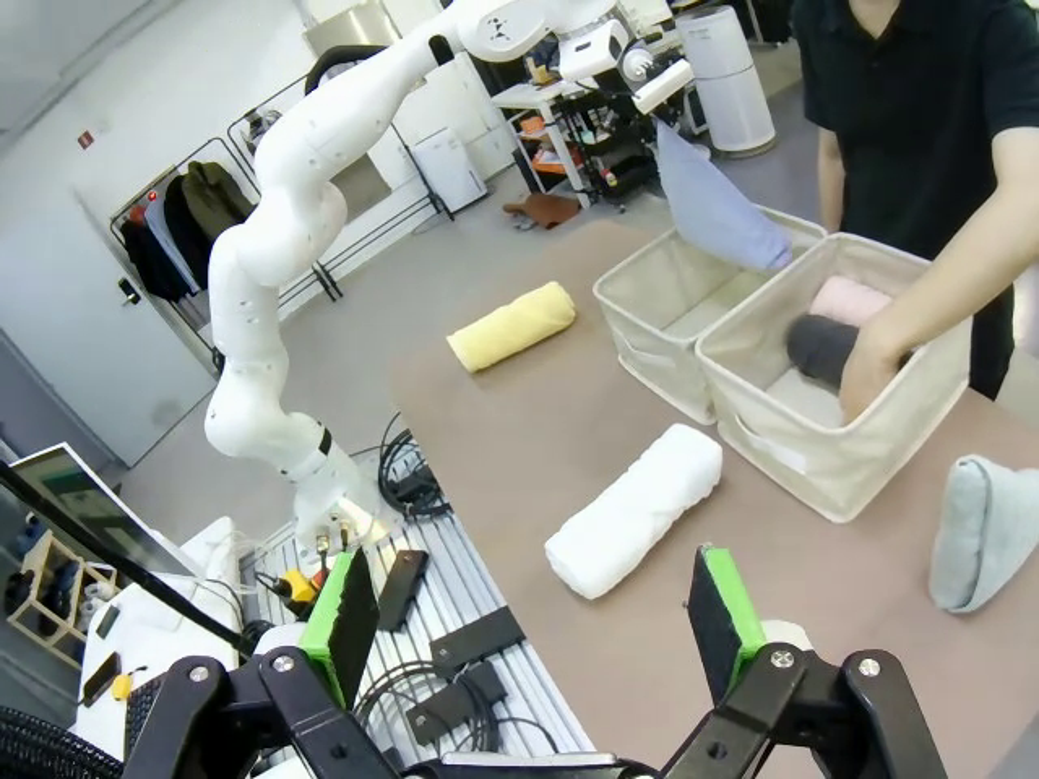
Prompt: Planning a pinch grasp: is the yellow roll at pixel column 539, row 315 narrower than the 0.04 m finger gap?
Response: nope

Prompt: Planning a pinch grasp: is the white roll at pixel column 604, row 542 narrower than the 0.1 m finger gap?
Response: yep

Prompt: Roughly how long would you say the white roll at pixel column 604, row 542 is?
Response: Roughly 0.22 m.

